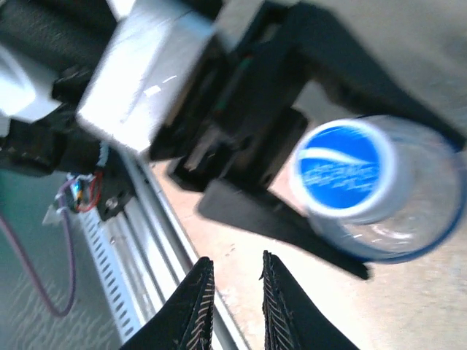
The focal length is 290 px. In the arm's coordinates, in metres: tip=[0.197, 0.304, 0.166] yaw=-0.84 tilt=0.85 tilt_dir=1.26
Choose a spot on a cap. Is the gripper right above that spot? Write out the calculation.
Cap: at (343, 169)
Where the gripper would land: (340, 250)
Offset right in the picture ≈ 0.036 m
Offset up in the picture ≈ 0.031 m
Picture right, in the arm's axes = (cos(yaw), sin(yaw)) = (cos(-0.84), sin(-0.84)) = (0.667, -0.745)
Picture up, in the arm's axes = (-sin(yaw), cos(yaw)) = (0.745, 0.667)
Move = offset right * picture right + offset up * picture up = 0.036 * (0.667, -0.745) + 0.031 * (0.745, 0.667) = (0.047, -0.006) m
Goal = tip + move = (0.197, 0.304) + (0.047, -0.006) = (0.244, 0.298) m
Distance to move = sqrt(0.047^2 + (-0.006)^2) = 0.047 m
Lined up (within 0.02 m)? 0.047 >= 0.02, so no
